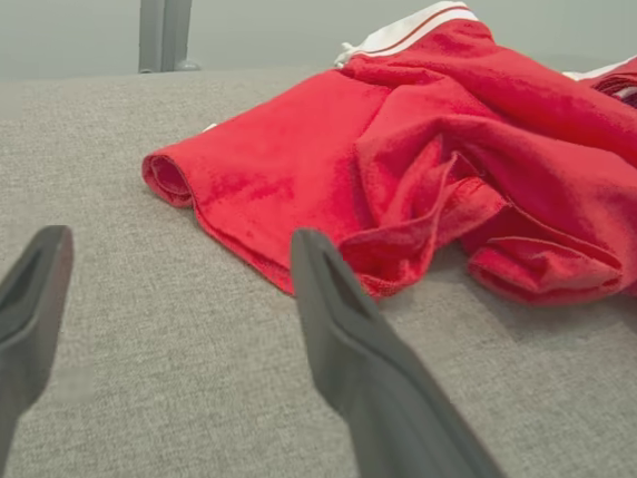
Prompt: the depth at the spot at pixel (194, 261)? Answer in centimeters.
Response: Depth: 21.9 cm.

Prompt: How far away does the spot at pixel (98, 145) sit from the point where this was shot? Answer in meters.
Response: 0.271 m.

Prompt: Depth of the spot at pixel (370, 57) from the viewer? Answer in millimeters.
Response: About 415 mm from the camera.

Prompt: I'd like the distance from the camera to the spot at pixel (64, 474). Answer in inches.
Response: Depth: 5.6 in.

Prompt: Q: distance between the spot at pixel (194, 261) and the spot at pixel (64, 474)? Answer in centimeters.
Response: I'd say 9.8 cm.

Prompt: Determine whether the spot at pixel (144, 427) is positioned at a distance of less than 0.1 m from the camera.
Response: no

